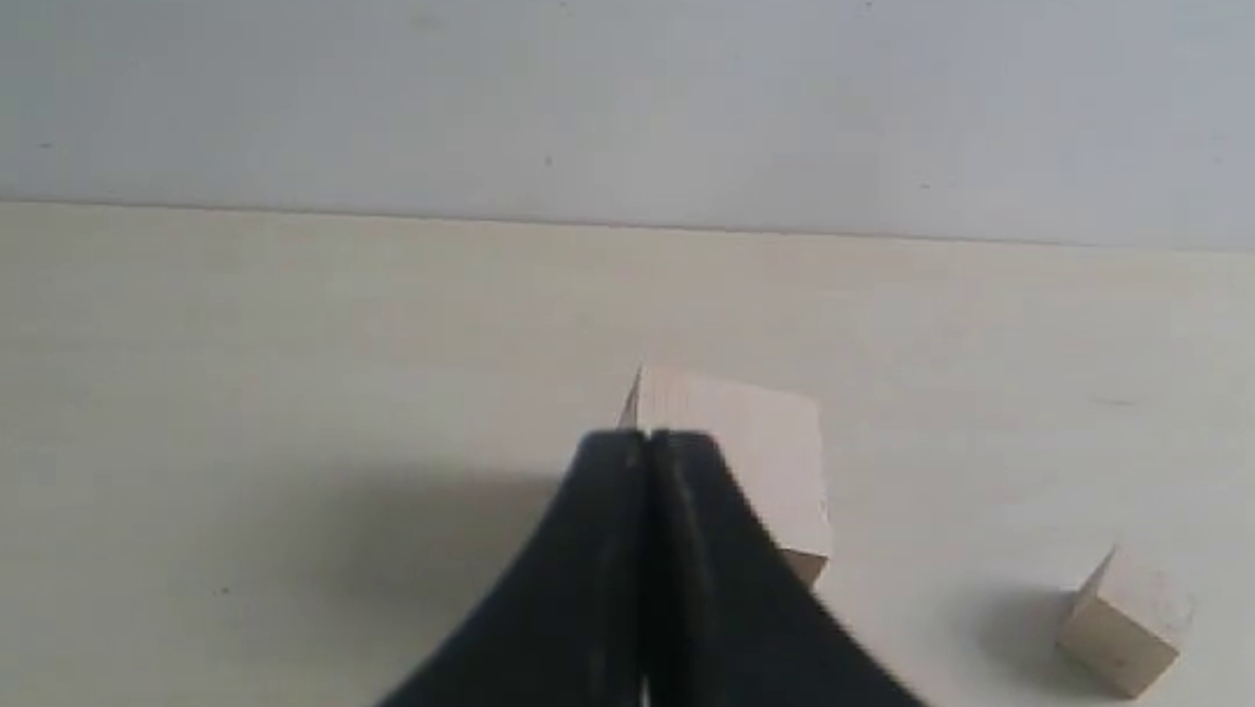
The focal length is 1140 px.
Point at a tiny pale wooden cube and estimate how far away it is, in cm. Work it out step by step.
Pixel: (1128, 622)
Endpoints: (1091, 671), (1163, 577)
Span in the image = √((1163 − 1091)² + (671 − 577)²) = 118 px
Real span ≈ 5.3 cm
Depth = focal length × real span / span in the image = 1140 × 5.3 / 118 = 51.2 cm
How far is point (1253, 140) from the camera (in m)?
0.763
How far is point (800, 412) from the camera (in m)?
0.486
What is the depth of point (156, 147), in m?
0.576
